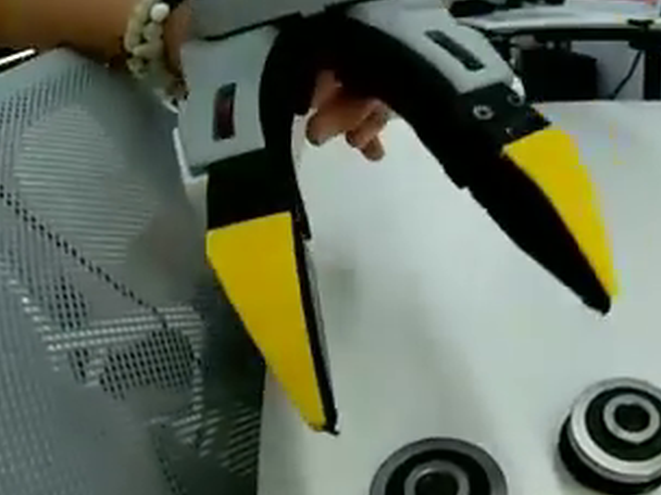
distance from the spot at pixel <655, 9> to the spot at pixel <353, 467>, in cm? 59.6 centimetres
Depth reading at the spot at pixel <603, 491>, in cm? 11.1 centimetres
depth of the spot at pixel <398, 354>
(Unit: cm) 19.5 centimetres
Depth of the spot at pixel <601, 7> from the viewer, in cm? 54.9 centimetres
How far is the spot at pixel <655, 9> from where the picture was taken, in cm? 41.0 centimetres
